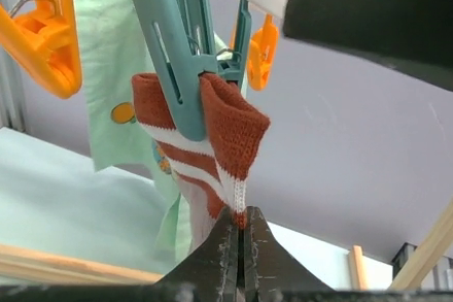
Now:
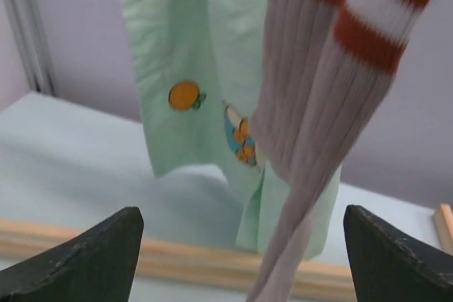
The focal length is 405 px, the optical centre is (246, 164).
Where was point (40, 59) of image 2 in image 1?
[15, 99]
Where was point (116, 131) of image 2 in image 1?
[80, 169]
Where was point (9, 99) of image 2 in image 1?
out of view
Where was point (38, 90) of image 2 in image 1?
[10, 124]
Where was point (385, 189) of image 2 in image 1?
[310, 228]
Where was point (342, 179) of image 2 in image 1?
[275, 218]
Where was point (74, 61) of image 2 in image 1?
[46, 103]
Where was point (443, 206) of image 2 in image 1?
[355, 247]
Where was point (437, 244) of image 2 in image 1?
[343, 279]
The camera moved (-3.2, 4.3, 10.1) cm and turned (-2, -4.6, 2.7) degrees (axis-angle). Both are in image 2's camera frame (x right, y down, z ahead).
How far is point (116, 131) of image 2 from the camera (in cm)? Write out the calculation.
Same point in image 1: (80, 169)
Lens distortion: small
With the camera's turn undone = (80, 169) rotated by (2, 4.6, -2.7) degrees = (117, 162)
Parallax in y = 162 - 131 = 31 px
Pixels from centre = 162 - 164 = -2 px
Depth = (focal length · move down - pixels from centre · move ahead) / parallax = (405 · 4.3 - (-2) · 10.1) / 31 = (1741.5 - (-20.2)) / 31 = 1761.7 / 31 = 56.8 cm
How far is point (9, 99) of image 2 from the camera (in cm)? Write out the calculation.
Same point in image 1: out of view, so can't triangulate
Depth by eye ≈ 60.4 cm
